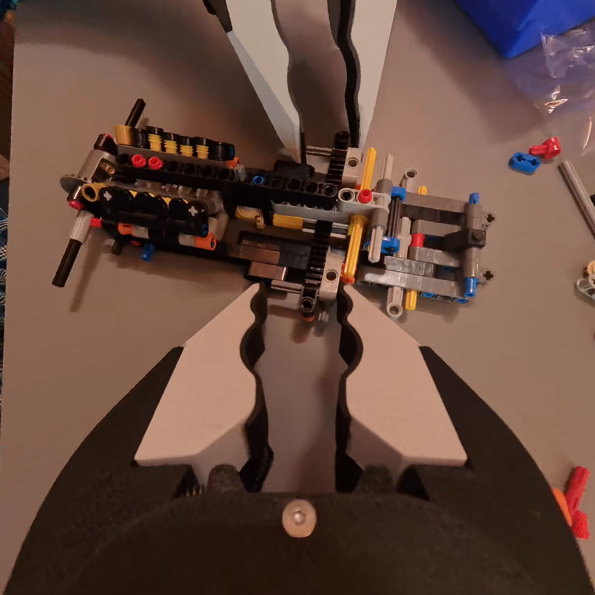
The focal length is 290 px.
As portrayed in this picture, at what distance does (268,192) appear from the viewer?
5.42 inches

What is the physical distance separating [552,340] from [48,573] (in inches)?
7.74

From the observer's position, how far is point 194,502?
50 mm

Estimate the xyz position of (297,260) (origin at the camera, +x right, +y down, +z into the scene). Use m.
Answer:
(0.000, -0.018, 0.150)

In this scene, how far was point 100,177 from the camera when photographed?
0.15 meters

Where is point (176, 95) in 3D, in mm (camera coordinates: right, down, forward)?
(-76, -127, 196)

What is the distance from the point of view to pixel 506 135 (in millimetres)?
179

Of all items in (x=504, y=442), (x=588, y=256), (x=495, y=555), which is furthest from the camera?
(x=588, y=256)

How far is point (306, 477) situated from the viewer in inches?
5.19

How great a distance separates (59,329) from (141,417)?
0.12m

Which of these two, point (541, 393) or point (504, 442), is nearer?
point (504, 442)

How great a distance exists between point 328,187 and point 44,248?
160mm

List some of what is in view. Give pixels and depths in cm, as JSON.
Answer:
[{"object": "grey table", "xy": [142, 343], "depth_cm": 15.2}, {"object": "lego chassis", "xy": [275, 214], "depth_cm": 15.2}]

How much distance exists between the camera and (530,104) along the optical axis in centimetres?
18.5

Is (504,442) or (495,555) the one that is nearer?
(495,555)

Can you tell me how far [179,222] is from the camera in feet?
0.46

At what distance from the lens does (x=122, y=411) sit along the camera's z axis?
0.07 meters

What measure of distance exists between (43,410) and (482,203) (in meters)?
0.25
